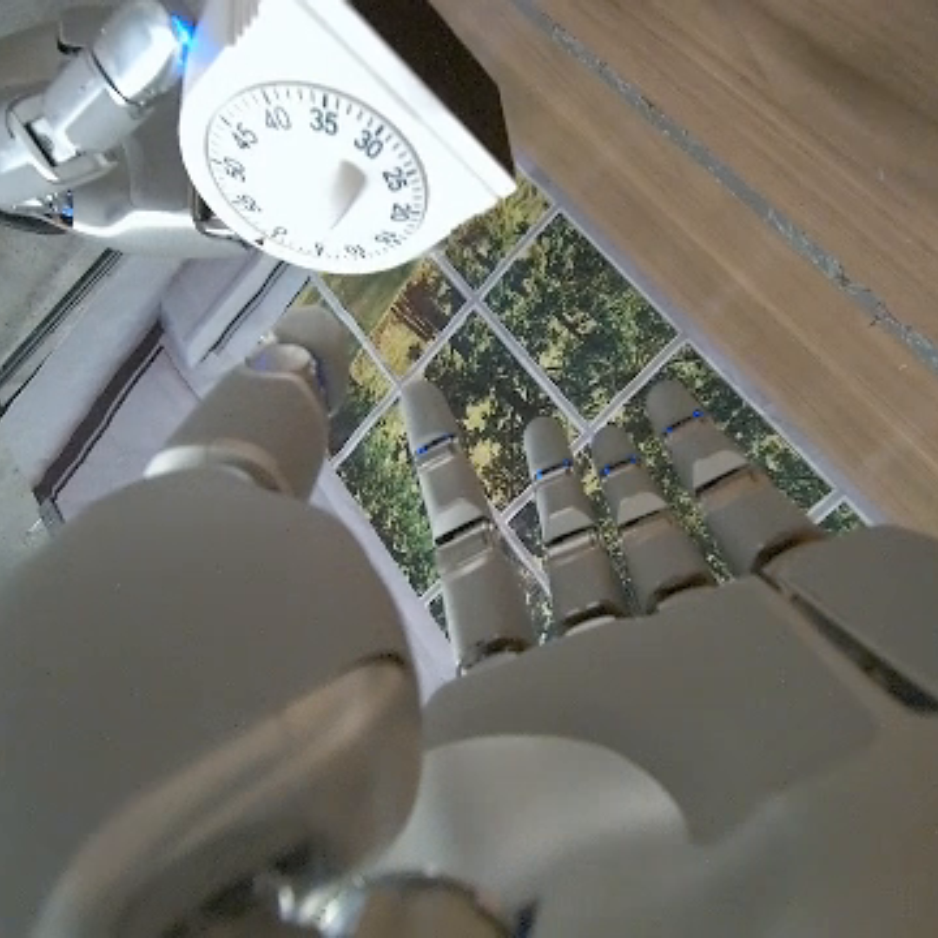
The estimated width of the numbered dial at pixel (319, 178) is 6.2 cm.
